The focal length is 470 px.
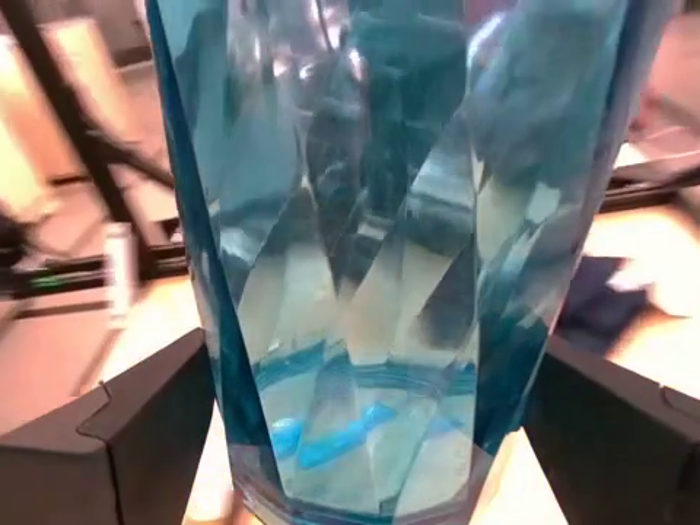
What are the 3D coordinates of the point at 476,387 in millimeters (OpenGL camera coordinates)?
(21, -21, -80)

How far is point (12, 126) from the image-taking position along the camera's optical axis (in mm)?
3324

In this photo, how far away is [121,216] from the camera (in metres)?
0.657

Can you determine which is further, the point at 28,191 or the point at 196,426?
the point at 28,191

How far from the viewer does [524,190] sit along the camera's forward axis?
0.220 feet

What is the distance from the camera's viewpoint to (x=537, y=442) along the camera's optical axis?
0.308ft

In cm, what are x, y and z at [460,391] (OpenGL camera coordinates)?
(1.8, -2.1, -8.0)

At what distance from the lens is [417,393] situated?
0.260ft

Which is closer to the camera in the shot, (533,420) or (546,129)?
(546,129)

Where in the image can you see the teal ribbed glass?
(387, 234)

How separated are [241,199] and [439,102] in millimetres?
30

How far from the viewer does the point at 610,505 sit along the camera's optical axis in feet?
0.248

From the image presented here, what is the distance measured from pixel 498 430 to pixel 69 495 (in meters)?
0.068

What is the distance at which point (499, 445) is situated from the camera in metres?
0.088

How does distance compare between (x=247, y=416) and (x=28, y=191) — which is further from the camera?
(x=28, y=191)

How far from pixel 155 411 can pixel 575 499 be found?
72 mm

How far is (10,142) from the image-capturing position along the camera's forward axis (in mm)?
3143
